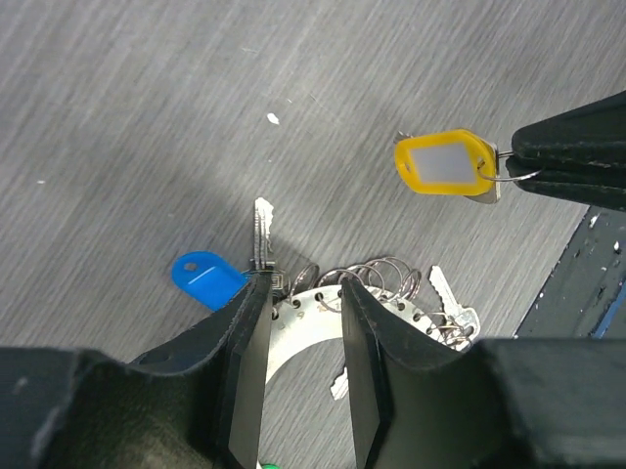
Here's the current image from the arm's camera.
If you push the yellow-tagged key at pixel 442,163 sideways from its right side, as seen from the camera, does it move toward the gripper or away from the gripper? -> toward the gripper
If the robot pushed the yellow-tagged key at pixel 442,163 sideways toward the blue tag at pixel 201,273, would it push to the left or right, as seen by the camera? -> left
Which of the blue tag at pixel 201,273 or the yellow-tagged key at pixel 442,163 would a wiper moving upward from the image's bottom border reach sooner? -> the blue tag
